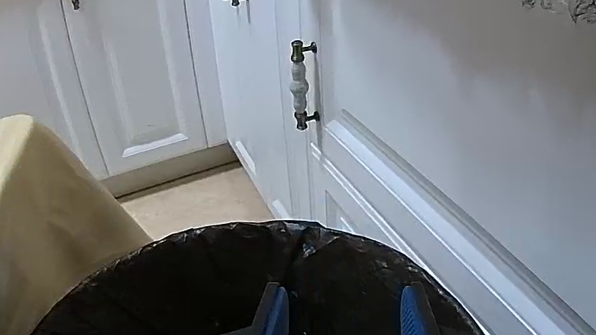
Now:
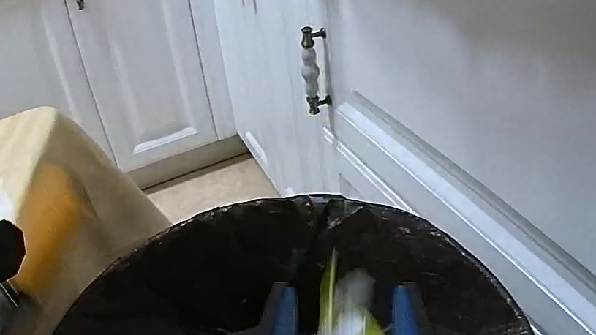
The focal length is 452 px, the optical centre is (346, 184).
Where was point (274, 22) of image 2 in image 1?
[267, 33]
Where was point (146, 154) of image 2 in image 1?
[135, 158]
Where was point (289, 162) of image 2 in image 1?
[277, 173]
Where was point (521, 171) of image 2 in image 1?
[509, 204]
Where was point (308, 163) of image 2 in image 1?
[296, 176]
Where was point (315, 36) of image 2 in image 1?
[305, 50]
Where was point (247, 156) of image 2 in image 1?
[236, 165]
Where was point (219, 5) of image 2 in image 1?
[215, 12]
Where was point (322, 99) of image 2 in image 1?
[311, 115]
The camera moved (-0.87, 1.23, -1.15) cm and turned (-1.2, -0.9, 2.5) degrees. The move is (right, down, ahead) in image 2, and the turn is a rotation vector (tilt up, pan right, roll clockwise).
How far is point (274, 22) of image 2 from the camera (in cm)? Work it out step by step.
Match in image 1: (267, 33)
Lens distortion: too large to triangulate
Depth ≈ 66.5 cm
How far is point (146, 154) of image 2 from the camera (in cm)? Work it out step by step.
Match in image 1: (135, 158)
Lens distortion: too large to triangulate
Depth ≈ 115.4 cm
